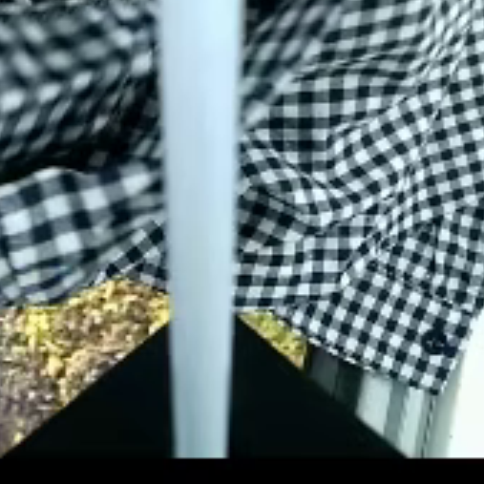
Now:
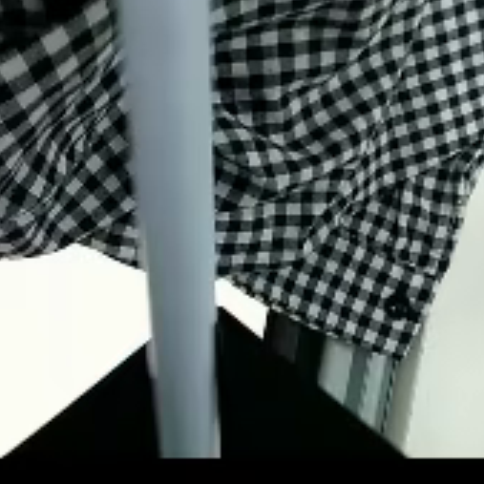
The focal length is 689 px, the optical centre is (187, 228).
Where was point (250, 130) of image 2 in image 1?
[296, 168]
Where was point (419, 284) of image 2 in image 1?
[456, 321]
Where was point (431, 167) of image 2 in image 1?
[467, 205]
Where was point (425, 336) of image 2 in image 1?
[462, 372]
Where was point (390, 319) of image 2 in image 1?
[427, 354]
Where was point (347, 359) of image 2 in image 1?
[385, 394]
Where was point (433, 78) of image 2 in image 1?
[470, 118]
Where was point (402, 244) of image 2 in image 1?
[439, 281]
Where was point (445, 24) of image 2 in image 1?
[481, 67]
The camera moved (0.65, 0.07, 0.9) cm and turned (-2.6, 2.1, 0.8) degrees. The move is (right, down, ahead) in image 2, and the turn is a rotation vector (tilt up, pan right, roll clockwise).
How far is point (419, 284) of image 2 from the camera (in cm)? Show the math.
Same point in image 1: (456, 321)
Lens distortion: small
With the camera's turn undone = (456, 321) rotated by (2.6, -2.1, -0.8) degrees = (427, 285)
Disparity in x = 427 - 419 = 8 px, too small to triangulate
Depth by eye ~ 29.2 cm
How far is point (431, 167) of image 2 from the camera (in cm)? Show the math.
Same point in image 1: (467, 205)
Lens distortion: small
With the camera's turn undone = (467, 205) rotated by (2.6, -2.1, -0.8) degrees = (438, 170)
Disparity in x = 438 - 431 = 7 px, too small to triangulate
Depth by eye ~ 29.2 cm
